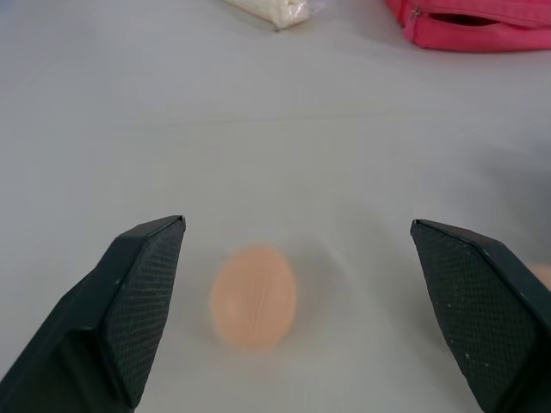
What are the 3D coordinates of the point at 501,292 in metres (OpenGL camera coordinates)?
(0.043, -0.016, -0.063)

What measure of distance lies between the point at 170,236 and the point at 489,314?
75mm

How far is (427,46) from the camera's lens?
14.03 inches

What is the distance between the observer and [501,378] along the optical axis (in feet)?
0.208

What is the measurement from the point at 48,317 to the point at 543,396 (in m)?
0.085

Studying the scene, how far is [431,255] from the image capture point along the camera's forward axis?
90mm

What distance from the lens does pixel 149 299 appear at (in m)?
0.073

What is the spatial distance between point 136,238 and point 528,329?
0.253 feet

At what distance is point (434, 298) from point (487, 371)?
0.91 inches

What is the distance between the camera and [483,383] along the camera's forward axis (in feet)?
0.221

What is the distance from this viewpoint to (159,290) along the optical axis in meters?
0.079

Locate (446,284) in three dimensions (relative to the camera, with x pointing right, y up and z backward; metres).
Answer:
(0.042, -0.019, -0.082)

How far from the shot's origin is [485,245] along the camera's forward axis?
2.82 inches

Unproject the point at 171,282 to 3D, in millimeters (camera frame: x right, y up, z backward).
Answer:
(-28, -20, -91)

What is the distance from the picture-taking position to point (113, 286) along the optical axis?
62 millimetres

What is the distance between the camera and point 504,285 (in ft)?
0.206

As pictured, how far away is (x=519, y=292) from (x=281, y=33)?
400mm

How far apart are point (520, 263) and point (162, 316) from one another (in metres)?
0.079
